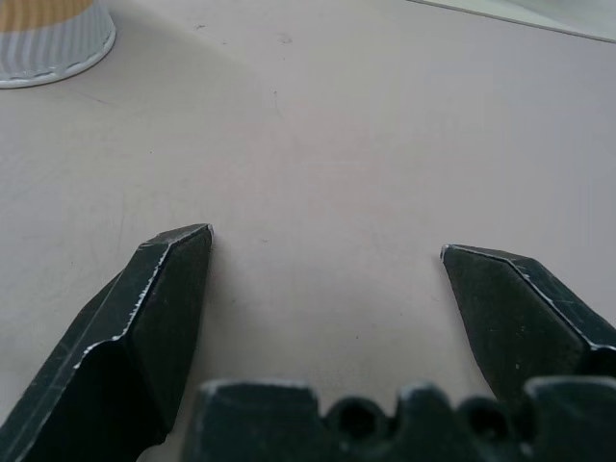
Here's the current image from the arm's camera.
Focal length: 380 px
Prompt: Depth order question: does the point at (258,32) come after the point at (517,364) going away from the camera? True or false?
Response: true

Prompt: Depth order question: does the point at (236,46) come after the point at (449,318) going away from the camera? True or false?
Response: true

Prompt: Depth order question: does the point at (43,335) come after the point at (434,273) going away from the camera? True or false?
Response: false

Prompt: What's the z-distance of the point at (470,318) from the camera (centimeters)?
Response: around 9.0 cm

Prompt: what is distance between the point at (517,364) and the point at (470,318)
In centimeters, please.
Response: around 2.1 cm

